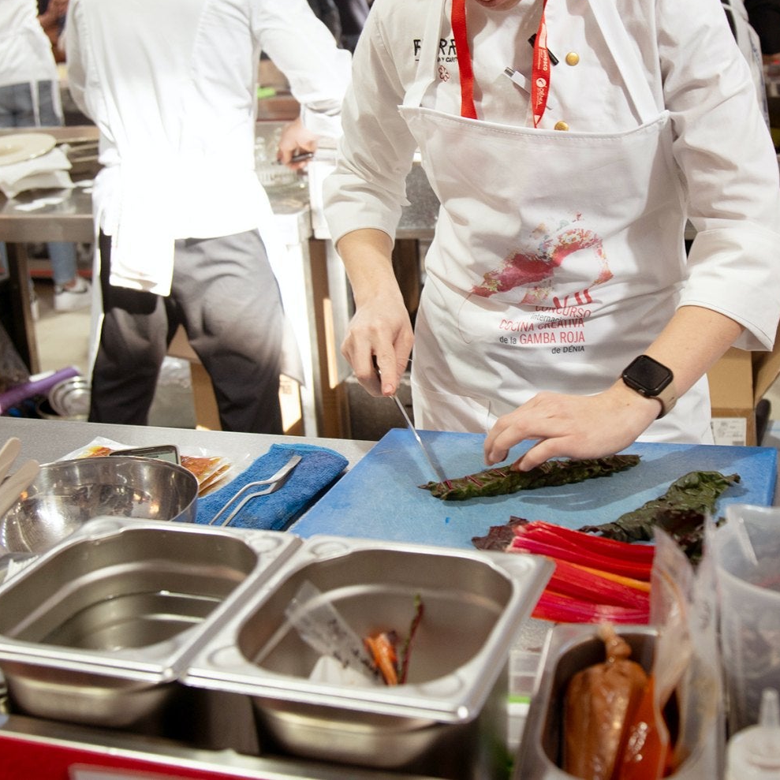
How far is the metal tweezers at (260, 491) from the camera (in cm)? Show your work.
Edges: (209, 523), (301, 459)
Physical size across the line of sight ~ 14.4 cm
Size in pixels = sqrt((301 - 209)**2 + (523 - 459)**2) = 112 px
Focal length ~ 1180 px
Depth = focal length * physical size / size in pixels = 1180 * 14.4 / 112 = 151.7 cm
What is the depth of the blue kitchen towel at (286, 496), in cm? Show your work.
Edges: (195, 521), (347, 461)
Physical size across the line of sight ~ 21.3 cm
Size in pixels = sqrt((347 - 195)**2 + (521 - 461)**2) = 163 px
Depth = focal length * physical size / size in pixels = 1180 * 21.3 / 163 = 154.2 cm
